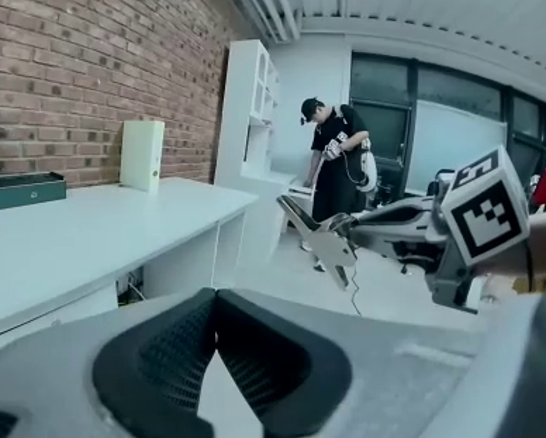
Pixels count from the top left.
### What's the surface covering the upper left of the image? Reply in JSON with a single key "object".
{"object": "brick wall"}

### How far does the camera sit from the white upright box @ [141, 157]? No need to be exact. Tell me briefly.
Maybe 0.79 m.

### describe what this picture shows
A wide-angle gripper-camera view of a room with a white desk by a brick wall, a person in dark clothes standing near white shelving, and another gripper device with a patterned marker cube on the right.

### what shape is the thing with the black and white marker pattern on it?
It's roughly a cube.

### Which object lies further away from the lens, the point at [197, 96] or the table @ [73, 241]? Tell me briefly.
Farther: the point at [197, 96]

